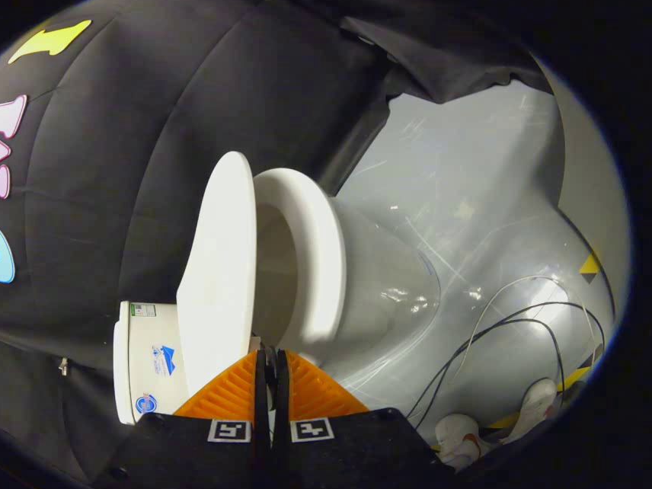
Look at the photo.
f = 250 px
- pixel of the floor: (463, 168)
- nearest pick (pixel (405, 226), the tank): tank
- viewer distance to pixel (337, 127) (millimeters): 691
